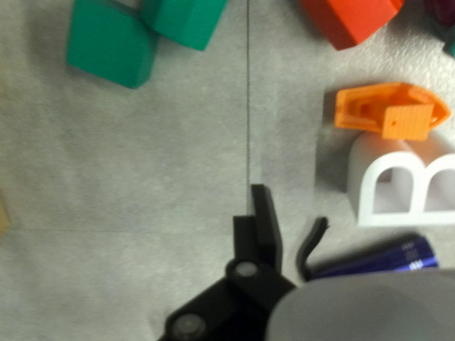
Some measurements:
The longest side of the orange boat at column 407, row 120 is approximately 6.6 cm.
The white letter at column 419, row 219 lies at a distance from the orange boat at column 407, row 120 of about 6.3 cm.
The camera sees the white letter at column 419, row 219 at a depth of 23.0 cm.
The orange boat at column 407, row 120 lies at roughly 20.5 cm from the camera.
